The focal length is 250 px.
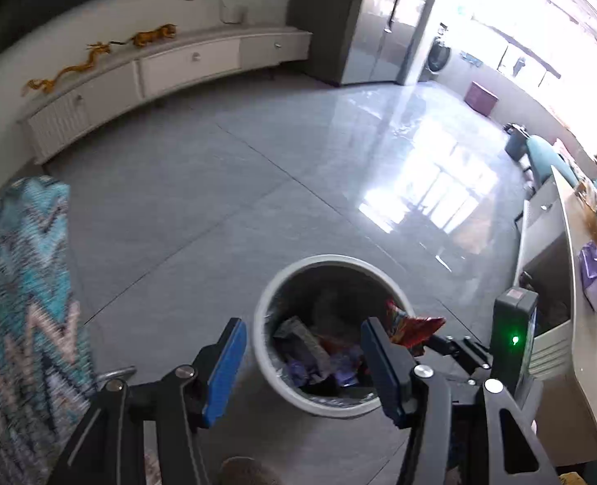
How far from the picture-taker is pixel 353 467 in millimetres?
389

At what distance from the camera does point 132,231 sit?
2.188 feet

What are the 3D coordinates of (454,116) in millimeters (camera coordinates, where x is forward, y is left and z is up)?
(1769, -1410, 1172)

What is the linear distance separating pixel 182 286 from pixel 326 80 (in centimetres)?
163.8

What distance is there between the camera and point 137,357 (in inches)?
18.49

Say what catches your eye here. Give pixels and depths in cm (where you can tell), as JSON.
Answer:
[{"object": "round white trash bin", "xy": [262, 329], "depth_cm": 32.2}, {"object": "teal zigzag cloth", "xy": [24, 309]}, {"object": "pale counter", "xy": [575, 350]}]

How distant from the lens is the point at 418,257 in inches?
29.92

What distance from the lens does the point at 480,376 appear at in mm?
135

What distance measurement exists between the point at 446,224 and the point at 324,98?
3.380 feet

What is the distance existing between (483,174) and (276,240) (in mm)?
1393

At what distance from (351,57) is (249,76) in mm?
701

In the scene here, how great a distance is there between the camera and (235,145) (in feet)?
3.154

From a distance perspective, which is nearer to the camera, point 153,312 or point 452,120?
point 153,312

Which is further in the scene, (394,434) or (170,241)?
(170,241)

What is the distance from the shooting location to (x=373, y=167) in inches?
39.52

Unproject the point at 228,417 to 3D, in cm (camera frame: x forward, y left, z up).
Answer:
(43.2, 15.3, -37.4)

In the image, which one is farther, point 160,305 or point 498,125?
point 498,125

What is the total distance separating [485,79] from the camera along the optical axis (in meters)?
2.083
